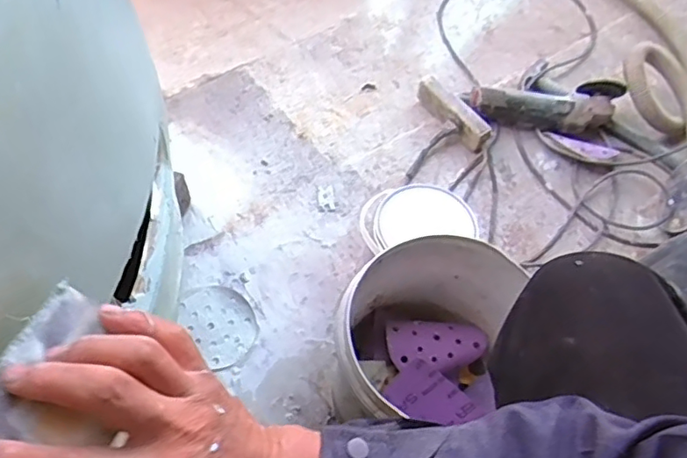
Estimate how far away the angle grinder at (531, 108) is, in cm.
112.7
